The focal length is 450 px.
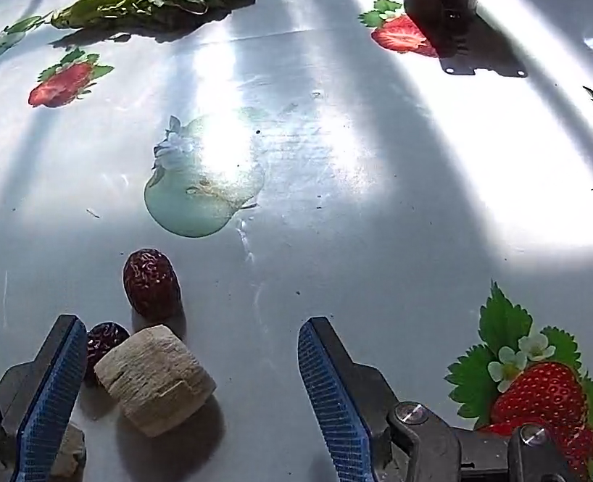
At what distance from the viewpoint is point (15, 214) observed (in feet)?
0.711

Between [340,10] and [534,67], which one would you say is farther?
[340,10]

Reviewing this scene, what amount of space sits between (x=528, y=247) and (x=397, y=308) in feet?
0.219

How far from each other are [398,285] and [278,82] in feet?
0.492

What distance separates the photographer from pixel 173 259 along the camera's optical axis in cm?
19.1

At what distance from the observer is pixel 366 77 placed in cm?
25.2

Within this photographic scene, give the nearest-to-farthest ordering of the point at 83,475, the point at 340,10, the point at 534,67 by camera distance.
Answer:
1. the point at 83,475
2. the point at 534,67
3. the point at 340,10

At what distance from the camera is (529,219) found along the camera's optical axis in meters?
0.184

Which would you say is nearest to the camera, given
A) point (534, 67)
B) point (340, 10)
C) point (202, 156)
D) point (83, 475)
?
point (83, 475)

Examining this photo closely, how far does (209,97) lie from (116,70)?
9.5 cm

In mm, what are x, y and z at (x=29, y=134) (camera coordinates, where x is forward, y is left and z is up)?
(260, 181, 73)

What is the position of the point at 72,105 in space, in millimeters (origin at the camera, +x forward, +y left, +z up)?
(273, 155, 96)

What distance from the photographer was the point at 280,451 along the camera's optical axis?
0.465 ft

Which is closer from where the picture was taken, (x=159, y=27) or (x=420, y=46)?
(x=420, y=46)

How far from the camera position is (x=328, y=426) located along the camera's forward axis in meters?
0.100

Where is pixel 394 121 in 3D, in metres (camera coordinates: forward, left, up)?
(0.228, -0.054, 0.062)

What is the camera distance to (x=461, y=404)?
144 mm

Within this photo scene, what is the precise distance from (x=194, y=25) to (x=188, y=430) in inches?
11.63

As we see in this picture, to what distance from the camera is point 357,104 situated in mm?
239

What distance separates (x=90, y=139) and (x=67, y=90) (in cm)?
8.0

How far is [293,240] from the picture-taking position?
19.1cm

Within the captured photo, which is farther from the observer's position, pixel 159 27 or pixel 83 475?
pixel 159 27
